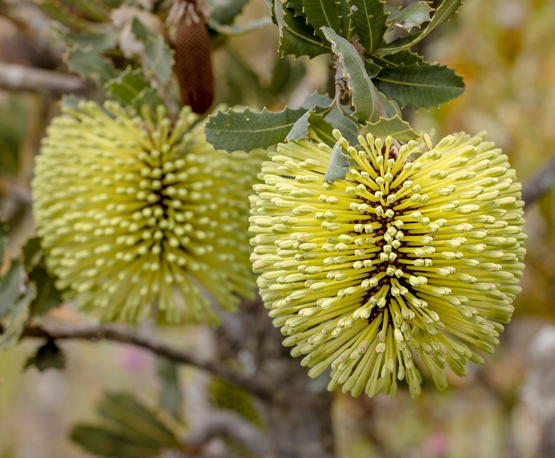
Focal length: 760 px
distance from camera to the holly-like toothed leaf @ 250,129?
(a) 112.9 cm (b) 28.2 cm (c) 14.1 cm (d) 56.4 cm
Answer: (b) 28.2 cm
I'd like to know the width of the holly-like toothed leaf @ 250,129. Report lengths in centimetres.
Answer: 1.5 cm
The cylindrical flower cone @ 388,257 — how wide is it in reality?
(a) 23.1 cm (b) 36.1 cm (c) 9.4 cm (d) 14.7 cm
Answer: (c) 9.4 cm
Estimate how far from the lens the cylindrical flower cone @ 388,257 is.
(a) 84.1 cm (b) 25.8 cm (c) 38.3 cm (d) 56.7 cm
Answer: (b) 25.8 cm
